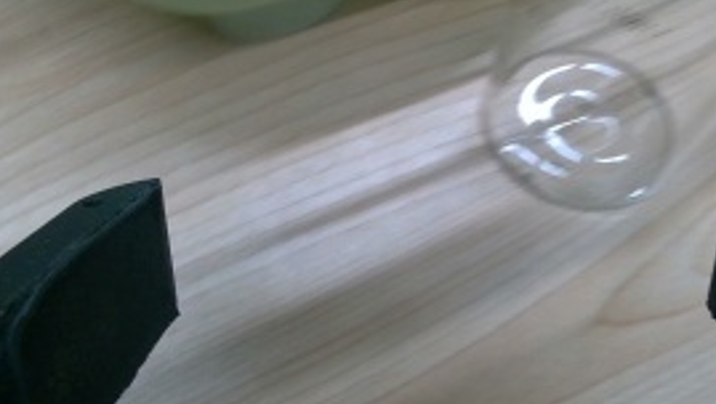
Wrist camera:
The camera is separated from pixel (389, 118) by 21.2 cm.
From the camera's viewpoint, the farther of pixel (22, 128) and pixel (312, 35) is pixel (312, 35).
Between pixel (304, 376) and pixel (597, 158), the lens is nearest to pixel (304, 376).
Measured from the camera, pixel (102, 49) is 19.9 cm away.
